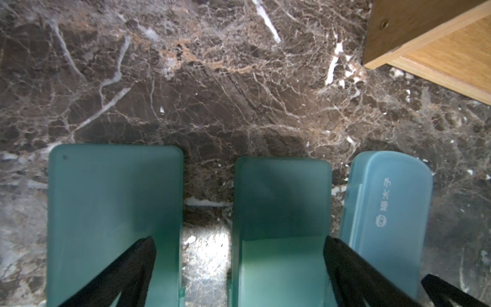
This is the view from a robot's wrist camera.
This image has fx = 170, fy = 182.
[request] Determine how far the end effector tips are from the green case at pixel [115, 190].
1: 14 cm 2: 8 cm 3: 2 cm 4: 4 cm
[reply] 2
